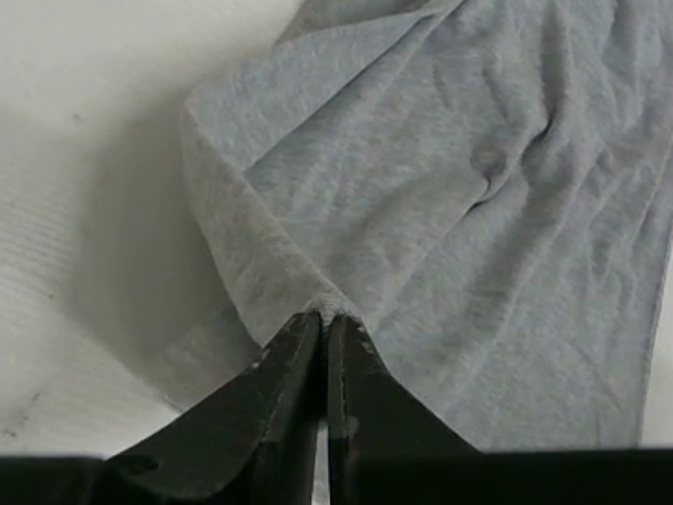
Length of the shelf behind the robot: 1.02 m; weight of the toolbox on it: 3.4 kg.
> Length of the straight line joining the grey fabric at pixel (x=507, y=113) and the spot at pixel (x=620, y=422) in inches? Roughly is fine. Write numbers in words.
Eight inches
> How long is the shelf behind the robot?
The shelf behind the robot is 1.02 m long.
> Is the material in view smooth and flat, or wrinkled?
Wrinkled and partly folded over
> I need to know which is nearer the camera, the spot at pixel (x=76, y=70) or the grey fabric at pixel (x=507, y=113).
The spot at pixel (x=76, y=70)
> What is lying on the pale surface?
A grey cloth
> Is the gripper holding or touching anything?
Yes, its dark fingertips are pinching a bit of grey fabric.
> As seen in the photo, which lies farther from the camera: the spot at pixel (x=262, y=378) or the spot at pixel (x=620, y=422)?
The spot at pixel (x=620, y=422)
